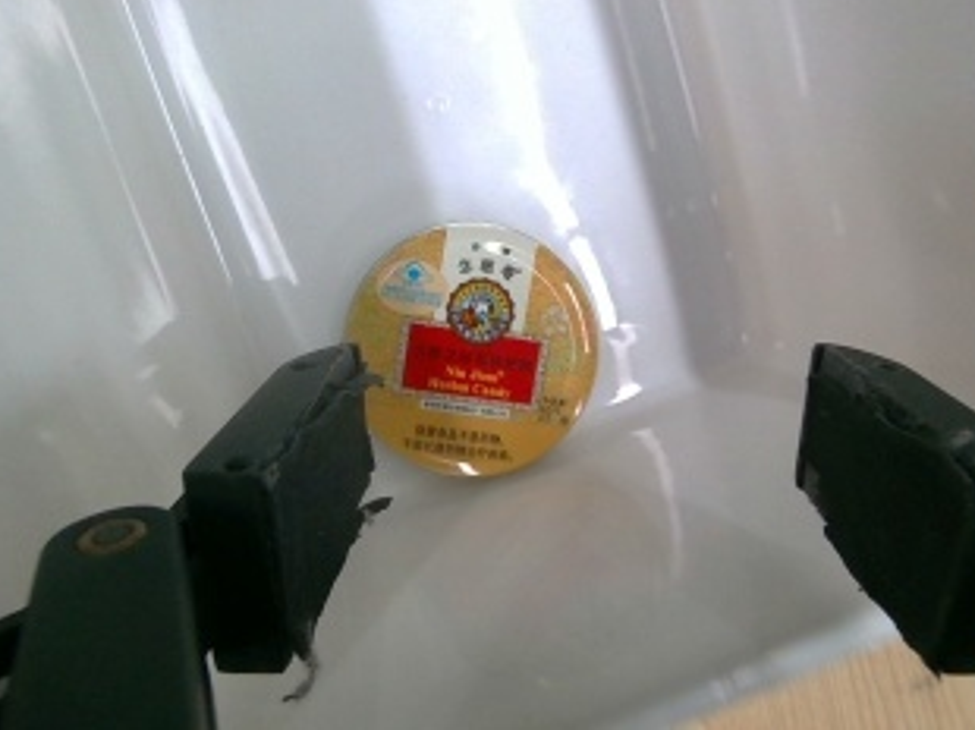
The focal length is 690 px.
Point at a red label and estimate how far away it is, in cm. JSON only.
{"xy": [476, 347], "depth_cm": 18.6}
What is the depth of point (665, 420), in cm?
22.2
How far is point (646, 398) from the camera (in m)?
0.222
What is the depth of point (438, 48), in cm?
19.9
